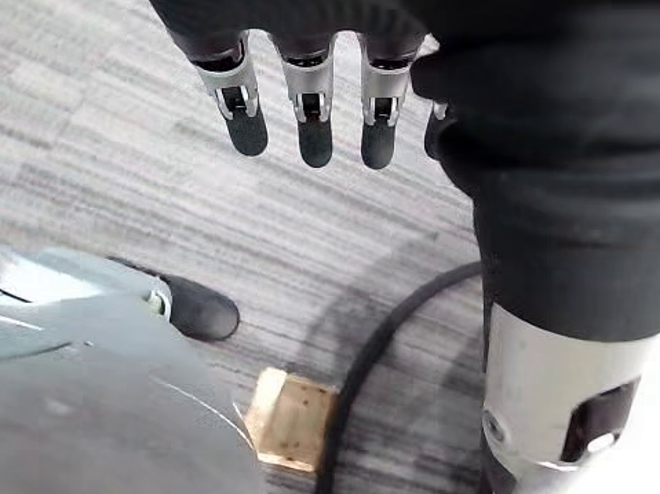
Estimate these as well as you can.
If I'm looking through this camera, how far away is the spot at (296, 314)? 22.4 in.
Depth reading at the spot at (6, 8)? 23.2 in.
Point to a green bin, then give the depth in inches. No green bin visible.
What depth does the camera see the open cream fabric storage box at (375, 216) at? No open cream fabric storage box in this image.
